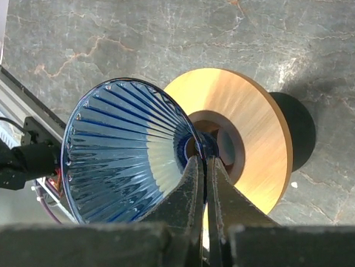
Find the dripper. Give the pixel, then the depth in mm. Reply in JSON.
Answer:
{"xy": [120, 149], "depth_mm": 193}

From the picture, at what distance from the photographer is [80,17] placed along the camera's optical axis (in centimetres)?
52.4

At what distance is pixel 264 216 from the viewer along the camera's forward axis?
0.079 meters

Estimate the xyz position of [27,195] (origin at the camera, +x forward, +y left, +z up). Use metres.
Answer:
(0.700, 0.311, -0.128)

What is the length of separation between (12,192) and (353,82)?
714 mm

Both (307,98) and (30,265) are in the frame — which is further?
(307,98)

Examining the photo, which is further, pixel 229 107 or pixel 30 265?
pixel 229 107

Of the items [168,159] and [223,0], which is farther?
[223,0]

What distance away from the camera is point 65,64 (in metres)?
0.566

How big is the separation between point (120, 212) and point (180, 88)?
0.101m

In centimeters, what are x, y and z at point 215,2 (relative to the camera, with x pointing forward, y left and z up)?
(37.1, -4.6, 15.5)

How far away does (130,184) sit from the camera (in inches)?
7.75

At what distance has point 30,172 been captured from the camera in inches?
21.73

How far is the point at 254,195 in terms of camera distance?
21.3cm

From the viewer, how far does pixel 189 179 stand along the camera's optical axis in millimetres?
114

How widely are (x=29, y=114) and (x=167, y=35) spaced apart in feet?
1.219

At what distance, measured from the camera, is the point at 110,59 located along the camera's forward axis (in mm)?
495

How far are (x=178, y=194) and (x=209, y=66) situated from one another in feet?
1.009
